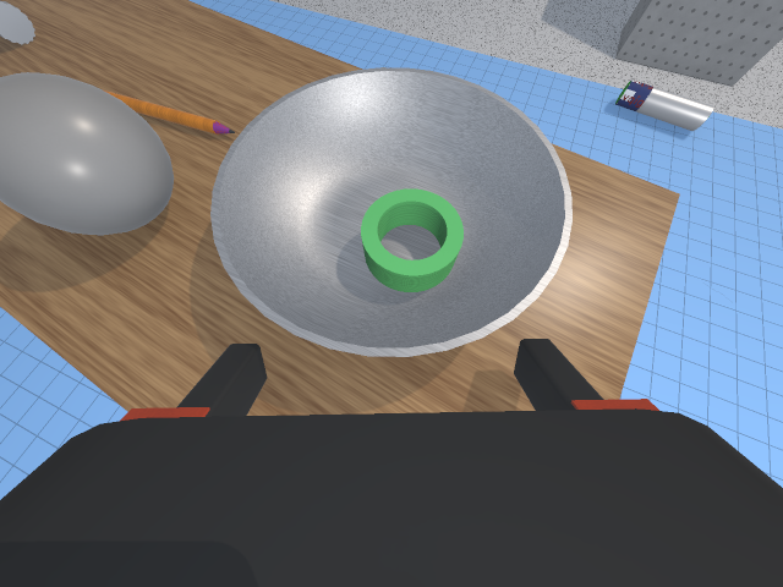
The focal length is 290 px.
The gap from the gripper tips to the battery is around 9.2 inches.
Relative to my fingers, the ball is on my left.
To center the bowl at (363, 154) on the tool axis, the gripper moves 0.6 inches left and 3.1 inches up.
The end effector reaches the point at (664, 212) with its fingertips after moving 6.2 inches right, 1.9 inches up and 2.7 inches forward.
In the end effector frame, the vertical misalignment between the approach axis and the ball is 3.0 inches up.
